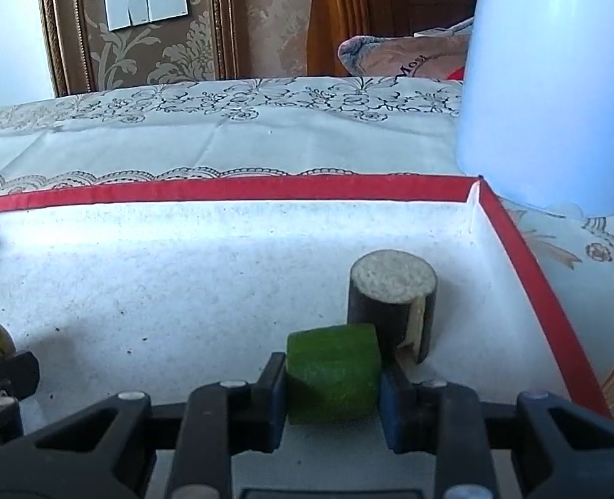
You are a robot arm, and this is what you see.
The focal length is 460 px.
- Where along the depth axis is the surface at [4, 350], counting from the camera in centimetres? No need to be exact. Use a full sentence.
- From the viewpoint of this photo, the surface at [4, 350] is 16 cm away.
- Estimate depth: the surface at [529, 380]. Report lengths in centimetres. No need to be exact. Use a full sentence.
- The estimated depth of the surface at [529, 380] from the camera is 17 cm.
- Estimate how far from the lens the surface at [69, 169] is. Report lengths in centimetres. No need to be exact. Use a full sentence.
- From where the picture was taken, the surface at [69, 169] is about 37 cm away.
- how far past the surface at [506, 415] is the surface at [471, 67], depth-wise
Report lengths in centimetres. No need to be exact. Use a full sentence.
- The range offset of the surface at [471, 67] beyond the surface at [506, 415] is 22 cm.
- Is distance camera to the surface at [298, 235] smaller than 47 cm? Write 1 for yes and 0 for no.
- 1
